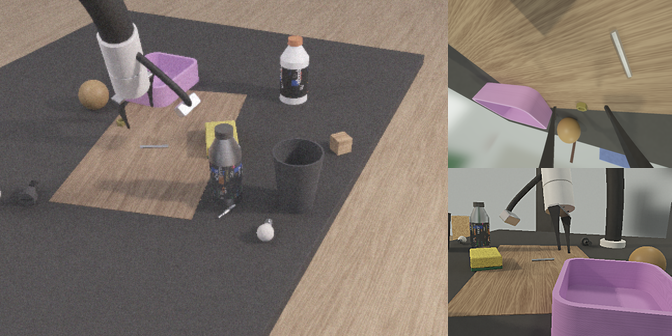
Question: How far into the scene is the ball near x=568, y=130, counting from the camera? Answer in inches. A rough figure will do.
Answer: 9 inches

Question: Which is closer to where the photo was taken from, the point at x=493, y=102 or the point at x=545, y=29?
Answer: the point at x=545, y=29

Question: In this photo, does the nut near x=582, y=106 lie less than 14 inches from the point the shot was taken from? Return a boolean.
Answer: true

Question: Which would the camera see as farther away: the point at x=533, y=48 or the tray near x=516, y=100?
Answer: the tray near x=516, y=100

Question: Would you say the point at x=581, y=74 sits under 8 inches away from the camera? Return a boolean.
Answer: true

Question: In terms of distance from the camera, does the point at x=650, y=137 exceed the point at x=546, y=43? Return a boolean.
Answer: true

